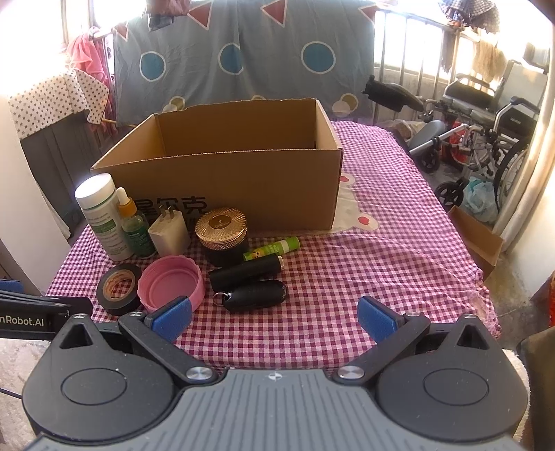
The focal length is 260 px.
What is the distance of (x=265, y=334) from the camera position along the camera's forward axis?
0.224 metres

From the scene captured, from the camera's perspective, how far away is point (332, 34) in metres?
1.167

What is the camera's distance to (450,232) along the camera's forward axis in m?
0.310

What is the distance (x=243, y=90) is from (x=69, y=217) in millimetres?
1236

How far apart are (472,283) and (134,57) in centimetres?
194.8

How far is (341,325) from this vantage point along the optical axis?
0.227m

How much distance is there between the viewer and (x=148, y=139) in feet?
1.295

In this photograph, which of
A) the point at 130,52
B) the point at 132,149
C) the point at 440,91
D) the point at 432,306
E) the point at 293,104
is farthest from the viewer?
the point at 440,91

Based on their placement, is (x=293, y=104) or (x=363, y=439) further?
(x=293, y=104)

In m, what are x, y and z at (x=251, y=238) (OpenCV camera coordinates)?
(-0.029, 0.003, 0.315)

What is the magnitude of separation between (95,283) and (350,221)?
0.342 m

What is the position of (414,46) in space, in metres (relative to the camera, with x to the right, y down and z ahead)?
(0.912, -1.247, 1.169)

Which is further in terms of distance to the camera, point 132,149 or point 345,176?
point 345,176

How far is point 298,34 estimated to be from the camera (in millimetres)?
1180

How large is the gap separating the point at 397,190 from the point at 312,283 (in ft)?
0.775

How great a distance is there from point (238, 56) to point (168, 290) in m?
1.527

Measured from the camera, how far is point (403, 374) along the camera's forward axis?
0.169 feet

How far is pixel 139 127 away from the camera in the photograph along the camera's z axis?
0.359 metres

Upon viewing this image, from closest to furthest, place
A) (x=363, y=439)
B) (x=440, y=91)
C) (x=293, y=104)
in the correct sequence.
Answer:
(x=363, y=439)
(x=293, y=104)
(x=440, y=91)

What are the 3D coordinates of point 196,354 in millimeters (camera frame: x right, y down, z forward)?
(-71, 106, 208)

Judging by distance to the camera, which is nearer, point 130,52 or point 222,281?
point 222,281

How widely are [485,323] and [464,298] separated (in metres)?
0.042

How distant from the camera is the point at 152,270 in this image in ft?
0.843
